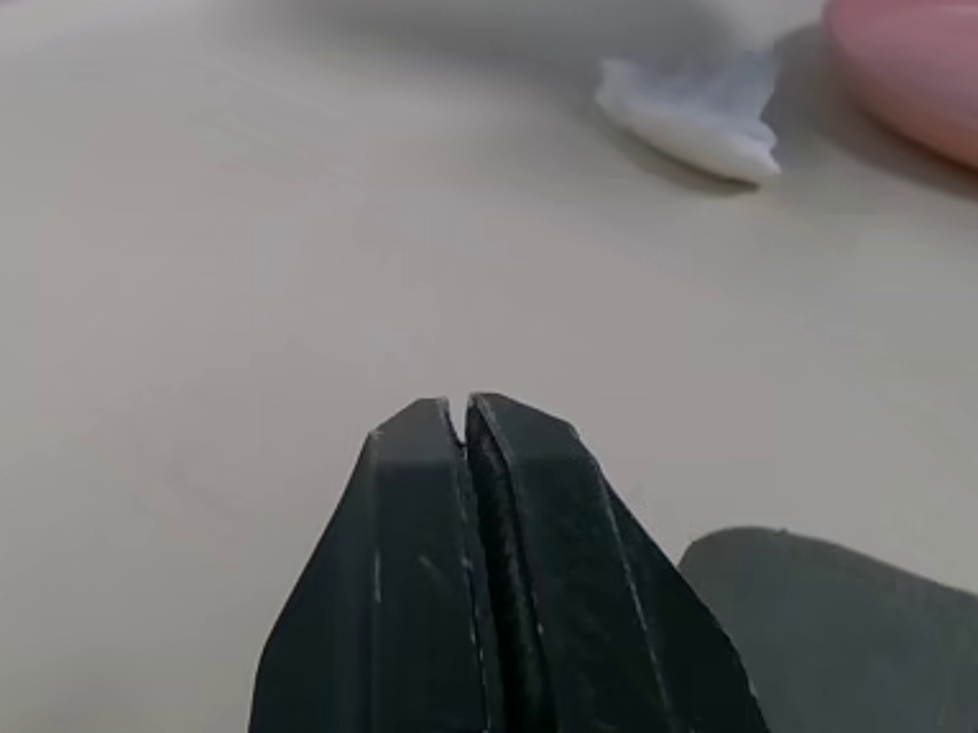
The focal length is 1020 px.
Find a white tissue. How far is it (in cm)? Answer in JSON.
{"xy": [698, 113], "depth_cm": 34.8}
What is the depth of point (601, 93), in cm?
37.4
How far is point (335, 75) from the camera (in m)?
0.401
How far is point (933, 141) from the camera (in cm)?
35.4
